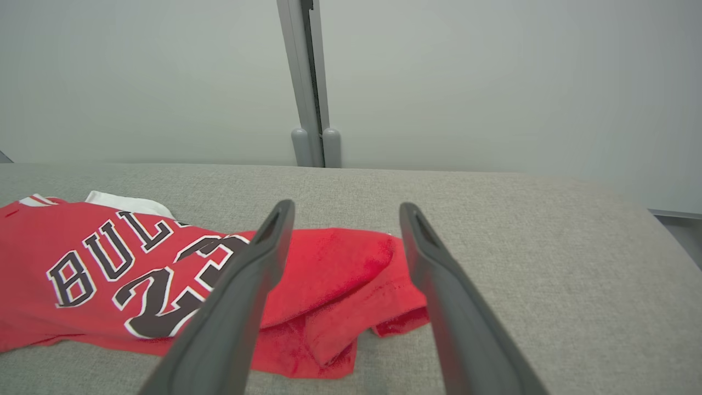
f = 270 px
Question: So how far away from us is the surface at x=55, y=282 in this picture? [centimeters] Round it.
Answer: 20 cm

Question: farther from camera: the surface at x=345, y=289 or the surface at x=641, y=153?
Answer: the surface at x=641, y=153

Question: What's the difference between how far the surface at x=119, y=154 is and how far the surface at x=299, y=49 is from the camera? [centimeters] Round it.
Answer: 22 cm

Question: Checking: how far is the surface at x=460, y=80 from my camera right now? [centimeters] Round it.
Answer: 48 cm

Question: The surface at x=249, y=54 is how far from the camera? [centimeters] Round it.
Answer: 48 cm

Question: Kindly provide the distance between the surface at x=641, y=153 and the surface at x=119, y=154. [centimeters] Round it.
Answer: 123 cm

